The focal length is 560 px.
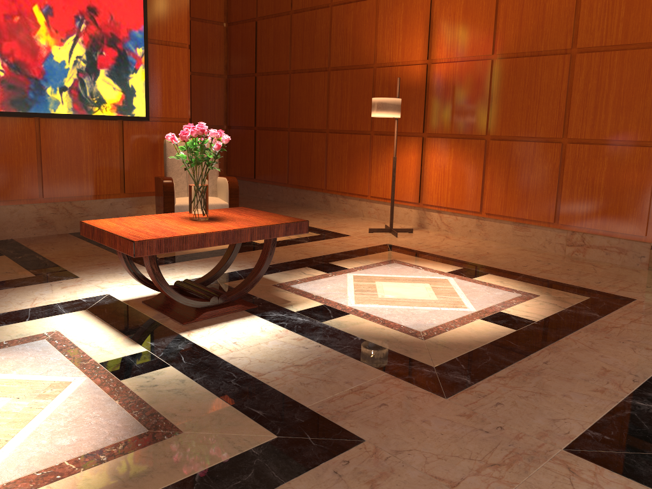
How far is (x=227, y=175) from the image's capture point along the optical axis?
30.7 ft

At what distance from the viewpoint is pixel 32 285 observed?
12.6 feet

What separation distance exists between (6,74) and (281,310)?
3.46 metres

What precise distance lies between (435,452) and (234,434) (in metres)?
0.73

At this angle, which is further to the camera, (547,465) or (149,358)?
(149,358)

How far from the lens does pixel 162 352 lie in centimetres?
279

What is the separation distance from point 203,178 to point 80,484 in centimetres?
197

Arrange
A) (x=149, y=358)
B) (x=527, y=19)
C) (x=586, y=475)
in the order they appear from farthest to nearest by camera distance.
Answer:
(x=527, y=19)
(x=149, y=358)
(x=586, y=475)

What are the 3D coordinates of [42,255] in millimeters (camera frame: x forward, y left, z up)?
(4675, 2345, -279)

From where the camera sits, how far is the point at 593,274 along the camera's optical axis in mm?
4624

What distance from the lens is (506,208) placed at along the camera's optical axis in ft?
18.7

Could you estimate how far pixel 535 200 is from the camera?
548cm

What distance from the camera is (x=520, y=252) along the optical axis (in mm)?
5396

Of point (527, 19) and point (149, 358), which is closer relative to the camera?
point (149, 358)

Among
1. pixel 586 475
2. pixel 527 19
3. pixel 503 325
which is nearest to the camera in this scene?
pixel 586 475

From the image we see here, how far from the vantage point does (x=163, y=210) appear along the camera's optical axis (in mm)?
5333

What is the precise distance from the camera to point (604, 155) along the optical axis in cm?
497

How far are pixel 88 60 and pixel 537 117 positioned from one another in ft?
14.2

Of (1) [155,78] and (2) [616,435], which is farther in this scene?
(1) [155,78]

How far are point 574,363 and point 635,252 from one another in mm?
2578

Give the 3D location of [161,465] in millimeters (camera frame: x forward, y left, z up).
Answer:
(1872, 546, -809)

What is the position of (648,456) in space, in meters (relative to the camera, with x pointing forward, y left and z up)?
(2.02, -1.15, -0.84)

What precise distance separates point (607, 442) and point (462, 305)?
163 centimetres
